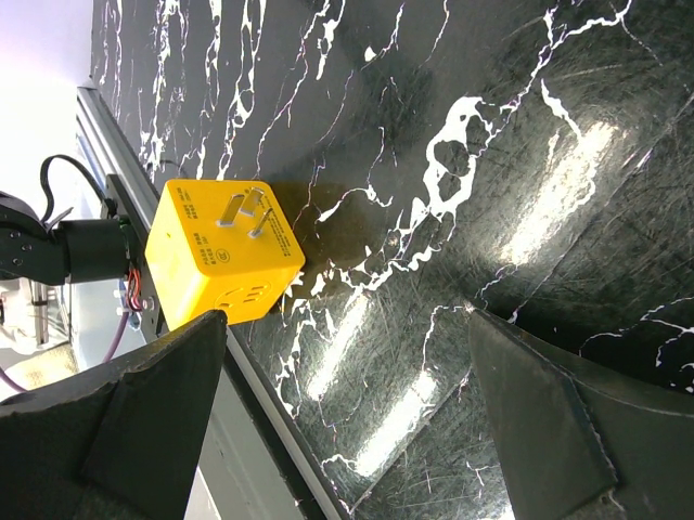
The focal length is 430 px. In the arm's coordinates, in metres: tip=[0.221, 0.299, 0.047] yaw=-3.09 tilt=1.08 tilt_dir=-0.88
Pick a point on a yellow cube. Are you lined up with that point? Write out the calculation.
Yellow cube: at (222, 251)
Where the gripper would land if it went straight down: (415, 306)
Offset right in the picture ≈ -0.079 m
Offset up in the picture ≈ 0.022 m
Picture right, in the arm's axes = (cos(yaw), sin(yaw)) = (cos(-3.09), sin(-3.09)) = (-0.999, -0.052)
Picture up, in the arm's axes = (-sin(yaw), cos(yaw)) = (0.052, -0.999)
Move = offset right × picture right + offset up × picture up = -0.079 × (-0.999, -0.052) + 0.022 × (0.052, -0.999) = (0.080, -0.018) m
Target = tip + move = (0.221, 0.299) + (0.080, -0.018) = (0.301, 0.281) m
Distance to move = √(0.080² + (-0.018)²) = 0.082 m
Lined up (within 0.02 m)? 0.082 ≥ 0.02, so no
